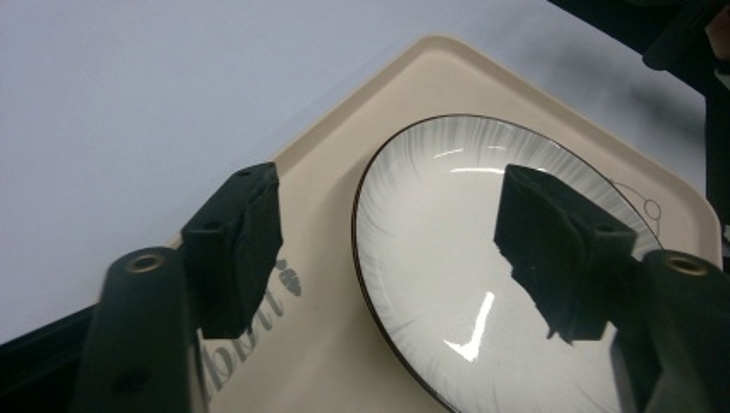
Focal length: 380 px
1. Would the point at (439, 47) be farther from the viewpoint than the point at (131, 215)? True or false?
True.
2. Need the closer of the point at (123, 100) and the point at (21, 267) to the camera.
The point at (21, 267).
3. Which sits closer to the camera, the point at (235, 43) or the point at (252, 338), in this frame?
The point at (252, 338).
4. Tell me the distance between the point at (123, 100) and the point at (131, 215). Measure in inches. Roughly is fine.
3 inches.
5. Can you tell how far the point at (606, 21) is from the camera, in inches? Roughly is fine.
18 inches.
